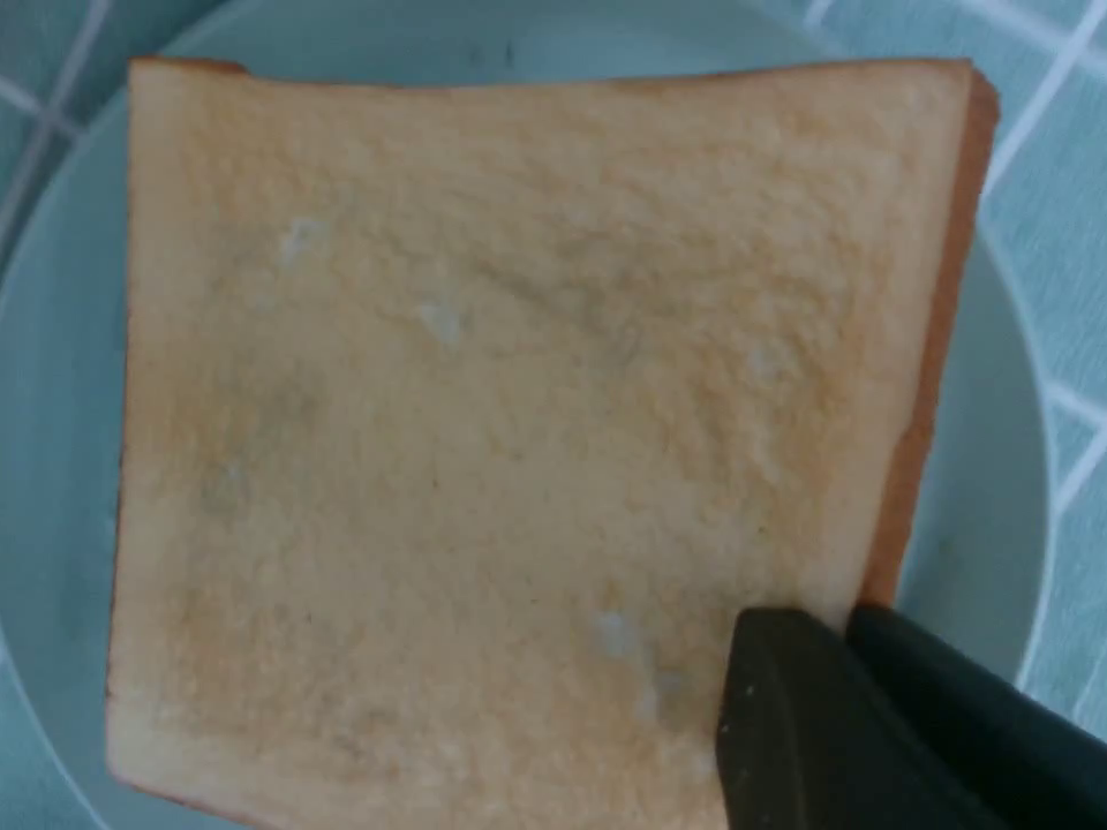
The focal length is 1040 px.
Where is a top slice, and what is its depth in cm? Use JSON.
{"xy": [539, 326], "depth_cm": 11.2}
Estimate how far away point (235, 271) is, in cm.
12.3
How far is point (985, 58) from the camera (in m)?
0.180
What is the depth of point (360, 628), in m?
0.123
